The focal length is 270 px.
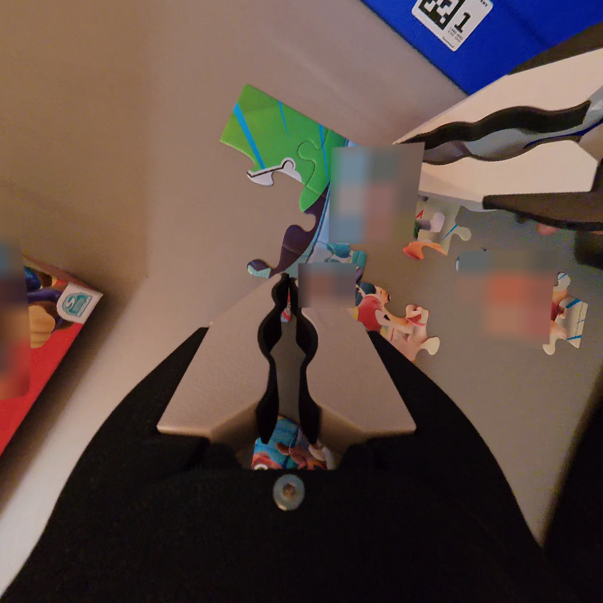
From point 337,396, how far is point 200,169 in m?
0.16

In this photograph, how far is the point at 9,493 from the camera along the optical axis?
0.13m

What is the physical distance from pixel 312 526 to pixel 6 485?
0.18 meters

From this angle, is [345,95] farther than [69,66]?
Yes

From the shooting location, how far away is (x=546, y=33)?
0.551ft

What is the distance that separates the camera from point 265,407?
70 mm

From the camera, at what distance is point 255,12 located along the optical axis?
18.0cm

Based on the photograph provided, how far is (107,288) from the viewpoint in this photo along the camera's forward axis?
0.478 feet

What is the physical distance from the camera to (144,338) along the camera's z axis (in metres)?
0.15

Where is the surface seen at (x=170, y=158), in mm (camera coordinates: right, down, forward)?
(-78, -84, 159)

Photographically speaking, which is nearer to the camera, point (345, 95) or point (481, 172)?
point (481, 172)

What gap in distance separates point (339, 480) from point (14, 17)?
0.26 meters

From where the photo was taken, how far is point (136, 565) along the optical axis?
40 mm

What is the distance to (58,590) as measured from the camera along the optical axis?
0.123 ft

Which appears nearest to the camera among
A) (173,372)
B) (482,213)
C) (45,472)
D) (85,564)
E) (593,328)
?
(85,564)

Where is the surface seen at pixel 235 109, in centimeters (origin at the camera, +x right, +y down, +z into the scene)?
(-4.3, -12.0, 17.2)

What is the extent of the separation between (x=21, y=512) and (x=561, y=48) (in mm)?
346

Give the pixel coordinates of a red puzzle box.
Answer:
(23, 368)
